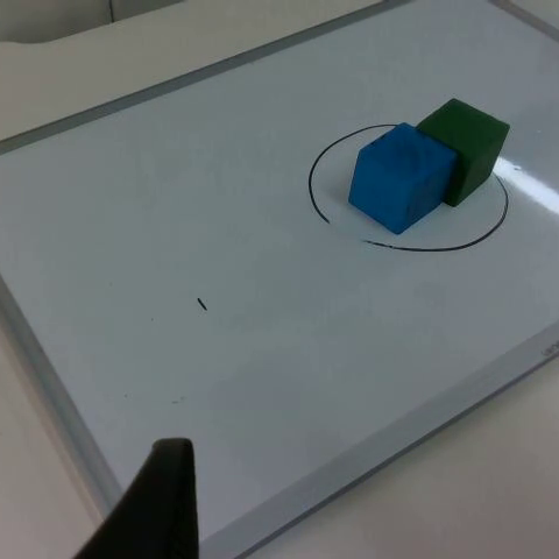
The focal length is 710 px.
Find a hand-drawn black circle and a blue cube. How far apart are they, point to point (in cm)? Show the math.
Hand-drawn black circle: pixel (374, 243), depth ≈ 51.8 cm
Blue cube: pixel (402, 169), depth ≈ 49.0 cm
Difference in the image plane ≈ 5.1 cm
Depth difference = 51.8 − 49.0 = 2.8 cm
Straight-line distance = √(difference in the image plane² + depth difference²) = √(5.1² + 2.8²) = 5.8 cm
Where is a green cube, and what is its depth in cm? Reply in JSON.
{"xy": [475, 134], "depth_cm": 51.3}
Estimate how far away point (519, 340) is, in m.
0.463
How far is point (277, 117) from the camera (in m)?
0.613
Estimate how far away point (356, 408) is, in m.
0.432
